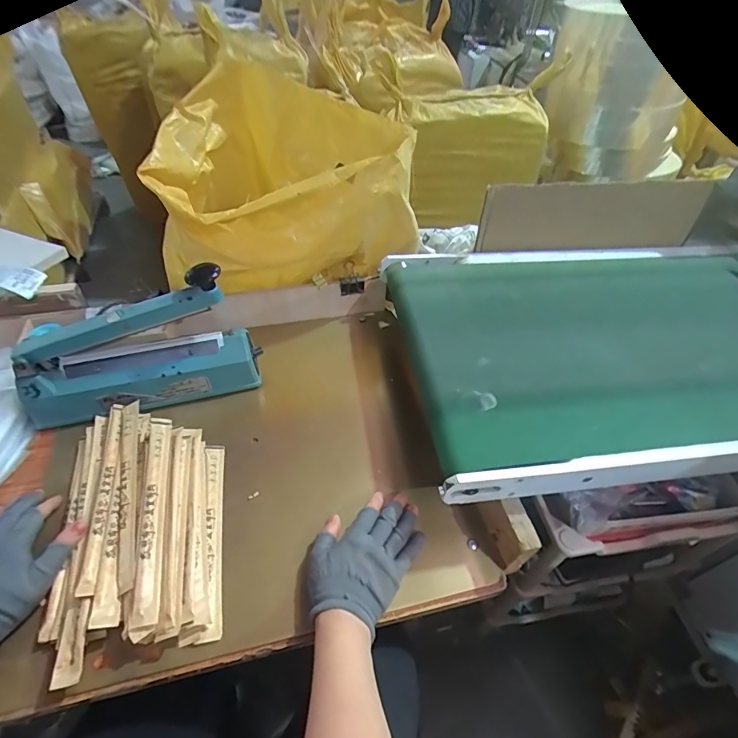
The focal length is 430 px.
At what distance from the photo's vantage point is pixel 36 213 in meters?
1.357

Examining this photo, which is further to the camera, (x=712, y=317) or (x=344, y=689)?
(x=712, y=317)

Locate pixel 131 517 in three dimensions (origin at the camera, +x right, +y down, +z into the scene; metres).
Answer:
(-0.263, 0.164, 0.471)

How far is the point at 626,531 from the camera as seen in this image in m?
0.574

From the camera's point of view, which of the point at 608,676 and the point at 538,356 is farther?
the point at 608,676

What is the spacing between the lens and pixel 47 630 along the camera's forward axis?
417 mm

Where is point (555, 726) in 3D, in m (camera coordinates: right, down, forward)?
(0.346, 0.664, 0.792)

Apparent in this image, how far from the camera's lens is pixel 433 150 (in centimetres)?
107.4

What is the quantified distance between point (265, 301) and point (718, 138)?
65.99 inches

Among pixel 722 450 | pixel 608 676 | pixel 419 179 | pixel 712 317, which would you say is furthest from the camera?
pixel 419 179

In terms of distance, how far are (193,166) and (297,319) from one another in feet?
0.928

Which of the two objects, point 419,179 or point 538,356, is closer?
point 538,356

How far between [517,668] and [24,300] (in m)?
1.080

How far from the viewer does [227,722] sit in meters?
0.483

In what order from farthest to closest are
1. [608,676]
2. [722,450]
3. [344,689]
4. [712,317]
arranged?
[608,676]
[712,317]
[722,450]
[344,689]

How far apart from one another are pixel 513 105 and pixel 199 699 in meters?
1.274

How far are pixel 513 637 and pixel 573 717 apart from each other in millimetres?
156

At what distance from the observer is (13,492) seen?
1.762 ft

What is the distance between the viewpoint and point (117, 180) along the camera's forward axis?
2176 mm

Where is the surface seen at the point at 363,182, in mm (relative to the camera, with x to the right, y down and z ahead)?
(-8, -261, 596)

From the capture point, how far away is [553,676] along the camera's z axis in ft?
2.737

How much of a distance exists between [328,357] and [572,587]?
1.814ft

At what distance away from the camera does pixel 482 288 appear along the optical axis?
2.160ft
